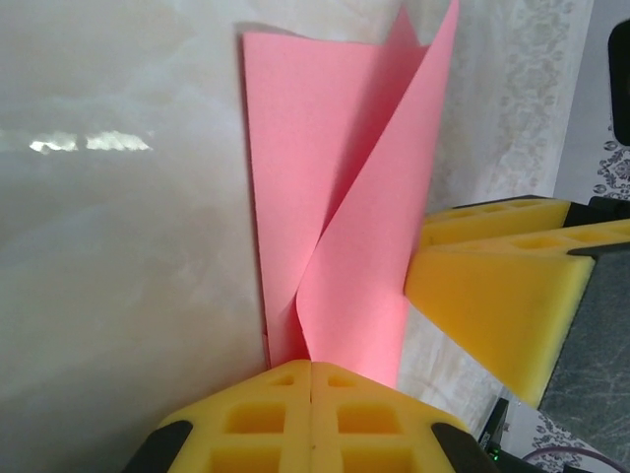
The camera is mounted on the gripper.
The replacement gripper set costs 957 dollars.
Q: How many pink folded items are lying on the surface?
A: One
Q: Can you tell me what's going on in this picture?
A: A partly folded sheet of pink paper lies on a pale, marbled surface, with yellow gripper fingers reaching it from the bottom and the right.
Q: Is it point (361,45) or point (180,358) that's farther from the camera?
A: point (361,45)
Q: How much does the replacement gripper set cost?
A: 957 dollars
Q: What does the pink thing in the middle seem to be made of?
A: Paper
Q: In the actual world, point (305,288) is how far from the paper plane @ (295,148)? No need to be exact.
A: 3 centimetres
